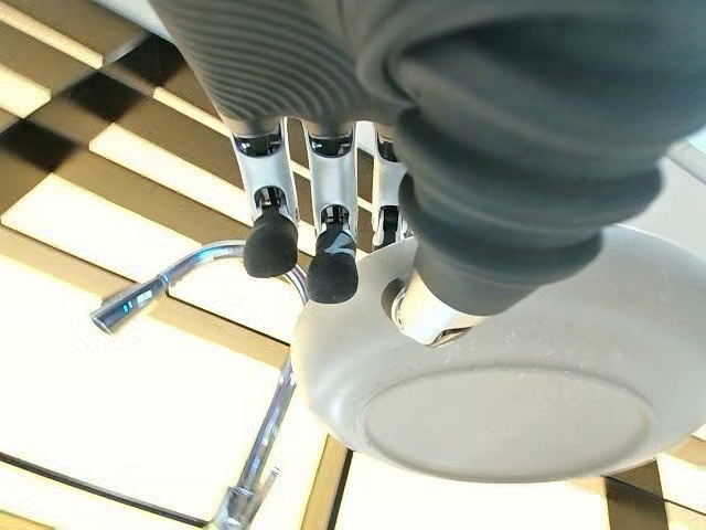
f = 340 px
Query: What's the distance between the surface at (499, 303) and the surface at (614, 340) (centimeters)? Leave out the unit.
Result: 7.6
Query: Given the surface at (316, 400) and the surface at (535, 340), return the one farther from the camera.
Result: surface at (316, 400)
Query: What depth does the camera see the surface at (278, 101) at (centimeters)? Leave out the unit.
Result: 8.1
